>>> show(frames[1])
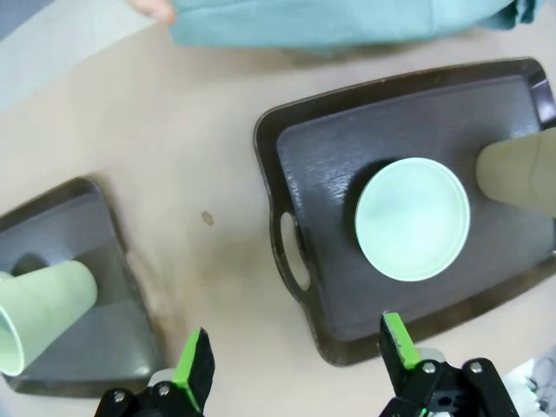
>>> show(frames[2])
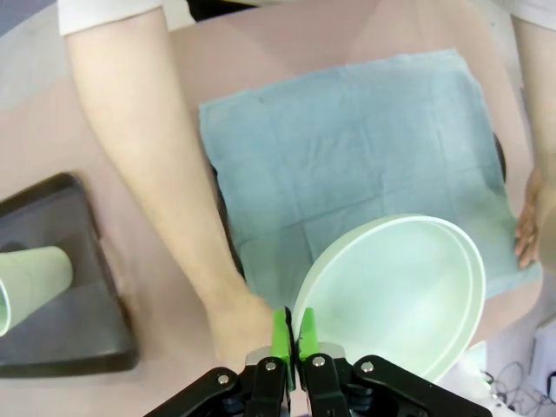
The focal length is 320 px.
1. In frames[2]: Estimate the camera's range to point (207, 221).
About 266 millimeters
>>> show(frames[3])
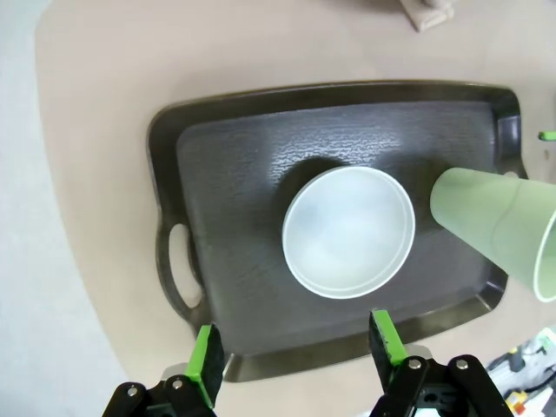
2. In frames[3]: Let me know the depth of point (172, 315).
About 298 millimeters
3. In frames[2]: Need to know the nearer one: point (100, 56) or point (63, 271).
Point (100, 56)
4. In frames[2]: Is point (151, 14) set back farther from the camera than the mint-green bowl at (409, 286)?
Yes
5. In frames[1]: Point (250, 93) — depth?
About 310 millimeters
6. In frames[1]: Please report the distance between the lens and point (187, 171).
About 315 millimeters
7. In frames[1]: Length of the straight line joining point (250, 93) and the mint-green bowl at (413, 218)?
About 212 millimeters
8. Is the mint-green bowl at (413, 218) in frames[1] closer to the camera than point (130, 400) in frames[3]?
No
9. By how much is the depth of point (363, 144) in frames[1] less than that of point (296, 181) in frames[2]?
72 millimeters
